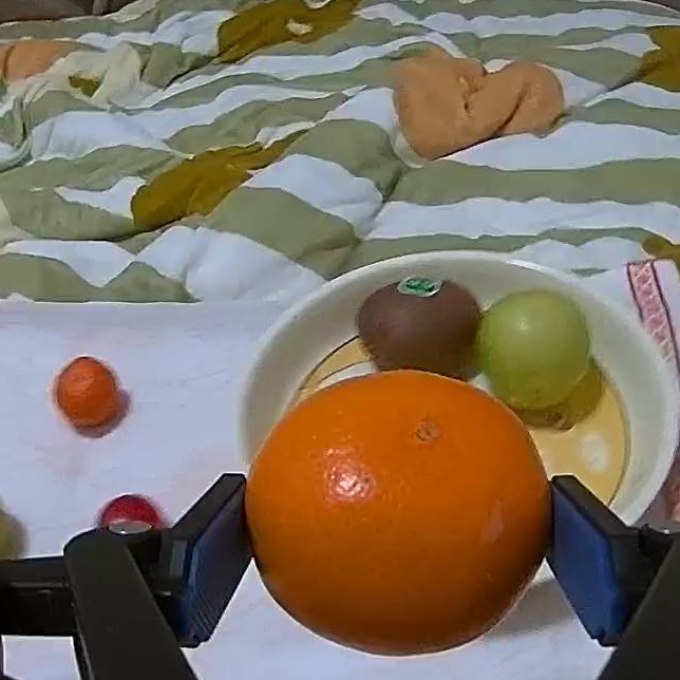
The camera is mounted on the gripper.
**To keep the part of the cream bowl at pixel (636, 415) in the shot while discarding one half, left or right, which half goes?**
left

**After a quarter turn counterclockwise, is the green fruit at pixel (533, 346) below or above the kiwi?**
above

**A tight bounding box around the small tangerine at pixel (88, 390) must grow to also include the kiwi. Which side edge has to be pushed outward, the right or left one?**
right

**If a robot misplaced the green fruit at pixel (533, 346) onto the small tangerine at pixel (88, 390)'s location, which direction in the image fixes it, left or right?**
right

